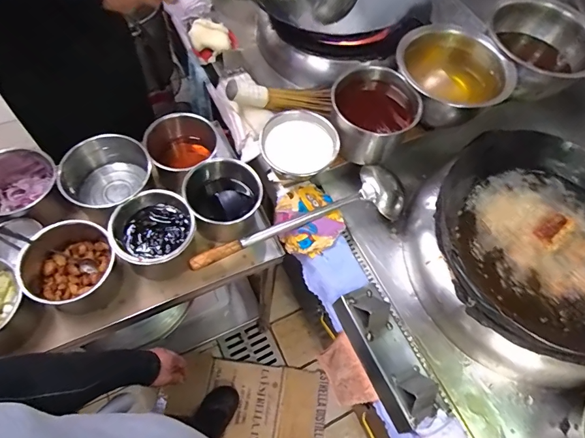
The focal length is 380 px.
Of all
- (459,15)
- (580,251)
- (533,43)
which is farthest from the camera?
(459,15)

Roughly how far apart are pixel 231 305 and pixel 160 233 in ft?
2.091

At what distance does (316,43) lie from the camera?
1.072 m

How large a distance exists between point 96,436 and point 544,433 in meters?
0.809

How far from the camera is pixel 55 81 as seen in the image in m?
1.180

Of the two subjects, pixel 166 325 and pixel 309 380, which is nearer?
pixel 166 325

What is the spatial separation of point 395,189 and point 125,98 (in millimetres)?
1089

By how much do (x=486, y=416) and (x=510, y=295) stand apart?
0.827 ft

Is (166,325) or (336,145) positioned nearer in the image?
(336,145)

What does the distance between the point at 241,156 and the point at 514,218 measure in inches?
23.85

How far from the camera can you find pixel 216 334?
1.278 m

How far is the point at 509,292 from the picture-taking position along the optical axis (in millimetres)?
679

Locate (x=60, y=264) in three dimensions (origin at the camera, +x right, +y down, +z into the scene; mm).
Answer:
(-450, 89, 742)

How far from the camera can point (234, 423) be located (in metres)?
1.324

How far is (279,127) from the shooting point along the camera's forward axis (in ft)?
2.818

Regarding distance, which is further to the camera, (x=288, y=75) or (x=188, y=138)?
(x=288, y=75)

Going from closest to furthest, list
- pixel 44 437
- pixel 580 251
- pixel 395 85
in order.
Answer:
1. pixel 44 437
2. pixel 580 251
3. pixel 395 85

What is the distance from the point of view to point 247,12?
1.391 m

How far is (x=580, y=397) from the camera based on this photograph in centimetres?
72.5

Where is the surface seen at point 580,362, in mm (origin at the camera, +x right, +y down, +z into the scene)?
(516, 257, 687)

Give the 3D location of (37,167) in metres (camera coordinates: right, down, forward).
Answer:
(-0.571, -0.116, 0.858)

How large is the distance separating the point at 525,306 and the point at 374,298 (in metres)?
0.259

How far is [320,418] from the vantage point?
1.347 m
